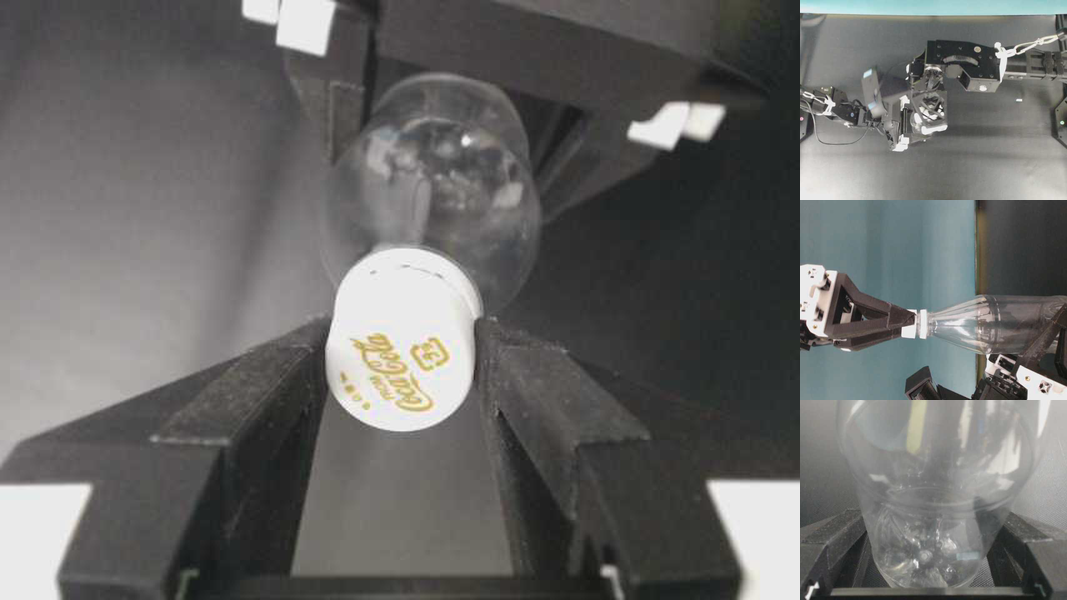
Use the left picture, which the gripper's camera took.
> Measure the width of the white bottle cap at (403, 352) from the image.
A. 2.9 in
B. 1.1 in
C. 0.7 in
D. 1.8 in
B.
